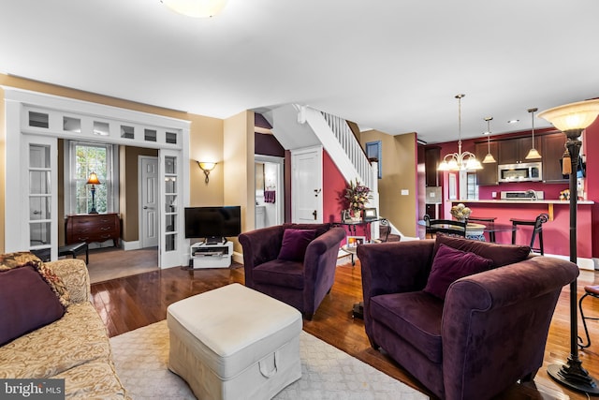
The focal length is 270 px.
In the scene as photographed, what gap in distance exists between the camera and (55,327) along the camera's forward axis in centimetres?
149

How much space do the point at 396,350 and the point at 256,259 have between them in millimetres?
1594

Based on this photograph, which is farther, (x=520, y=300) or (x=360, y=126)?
(x=360, y=126)

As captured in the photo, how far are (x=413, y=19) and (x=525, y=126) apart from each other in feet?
17.4

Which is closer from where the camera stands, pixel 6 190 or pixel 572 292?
pixel 572 292

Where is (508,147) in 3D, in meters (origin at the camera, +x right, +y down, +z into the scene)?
(4.84, -1.21, 6.35)

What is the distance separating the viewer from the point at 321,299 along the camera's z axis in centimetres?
274

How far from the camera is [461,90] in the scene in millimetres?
3678

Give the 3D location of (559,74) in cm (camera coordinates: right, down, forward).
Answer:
(303, -146, 321)

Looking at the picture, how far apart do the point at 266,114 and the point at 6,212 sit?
12.2 ft

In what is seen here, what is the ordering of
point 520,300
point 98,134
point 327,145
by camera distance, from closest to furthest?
point 520,300, point 98,134, point 327,145

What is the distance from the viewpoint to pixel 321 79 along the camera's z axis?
3291 millimetres

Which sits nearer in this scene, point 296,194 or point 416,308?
point 416,308

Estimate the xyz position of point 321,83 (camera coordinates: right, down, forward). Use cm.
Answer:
(28, -145, 344)

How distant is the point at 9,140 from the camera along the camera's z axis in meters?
3.12

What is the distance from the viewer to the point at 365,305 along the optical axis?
2.05 meters

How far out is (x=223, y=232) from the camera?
4.44 meters

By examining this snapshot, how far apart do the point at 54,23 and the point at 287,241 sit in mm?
2738

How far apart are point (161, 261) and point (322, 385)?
11.7ft

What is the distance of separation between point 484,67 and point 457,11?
125cm

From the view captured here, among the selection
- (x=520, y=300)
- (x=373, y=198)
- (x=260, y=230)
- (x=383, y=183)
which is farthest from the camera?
(x=383, y=183)

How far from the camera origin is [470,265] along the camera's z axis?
1.77m

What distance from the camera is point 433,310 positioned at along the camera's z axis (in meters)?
1.69
